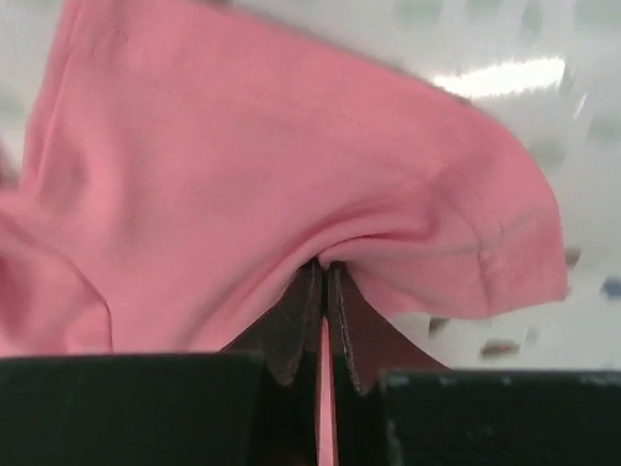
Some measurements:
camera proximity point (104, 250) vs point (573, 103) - Point (573, 103)
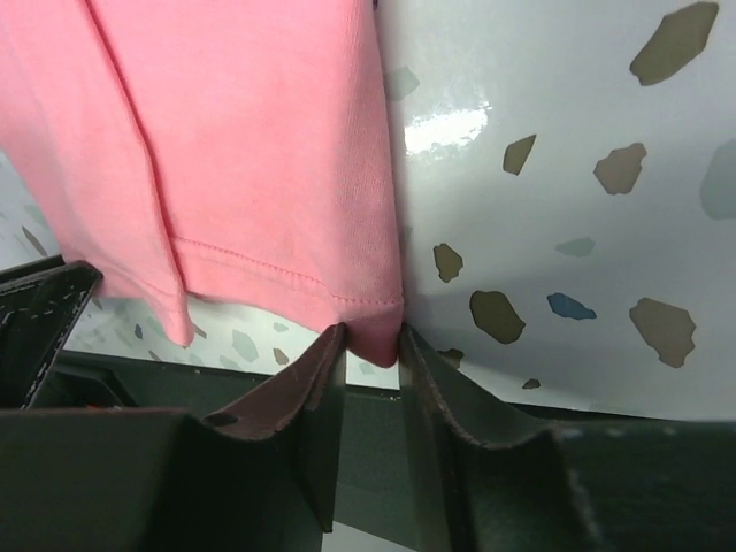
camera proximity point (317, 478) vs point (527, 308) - Point (317, 478)
